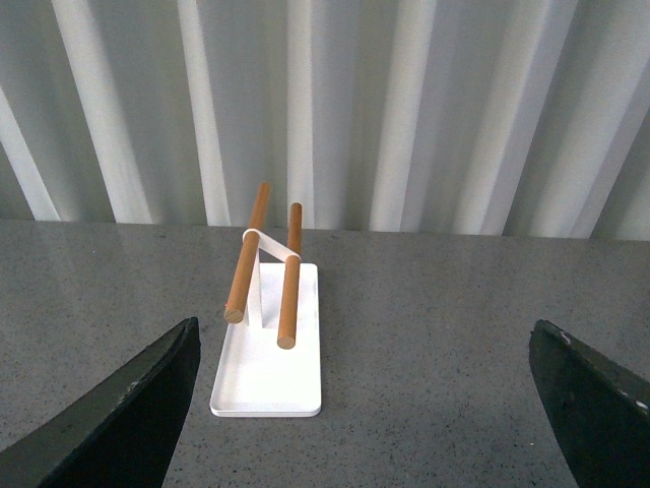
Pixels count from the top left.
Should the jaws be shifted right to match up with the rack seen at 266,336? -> No.
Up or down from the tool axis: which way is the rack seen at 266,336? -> Down.
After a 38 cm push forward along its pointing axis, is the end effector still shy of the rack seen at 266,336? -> No.
